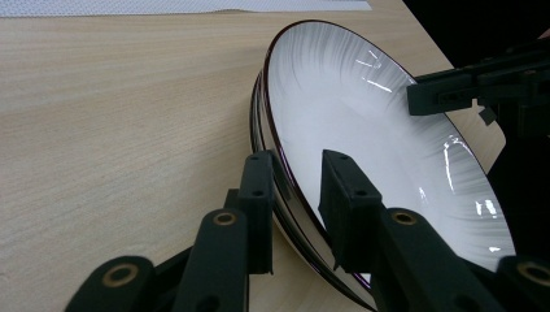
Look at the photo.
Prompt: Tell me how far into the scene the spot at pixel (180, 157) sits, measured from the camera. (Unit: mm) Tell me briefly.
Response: From where the picture was taken, the spot at pixel (180, 157) is about 146 mm away.

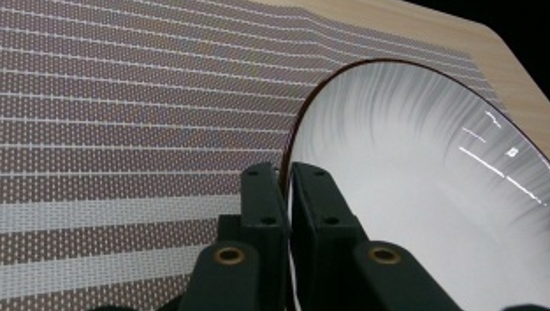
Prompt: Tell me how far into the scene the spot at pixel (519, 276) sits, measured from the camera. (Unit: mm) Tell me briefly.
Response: From where the picture was taken, the spot at pixel (519, 276) is about 196 mm away.

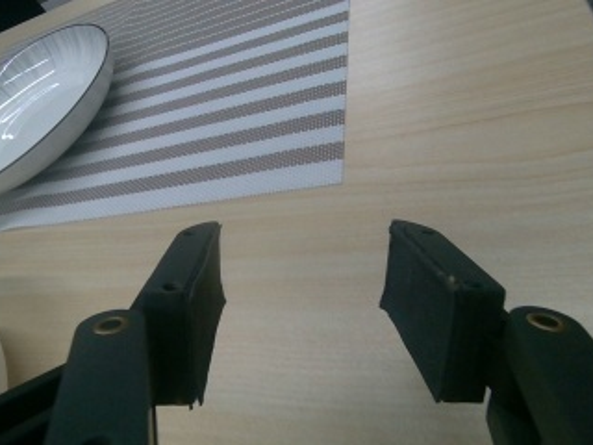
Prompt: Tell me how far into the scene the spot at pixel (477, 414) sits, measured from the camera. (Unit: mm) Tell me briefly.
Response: From where the picture was taken, the spot at pixel (477, 414) is about 127 mm away.

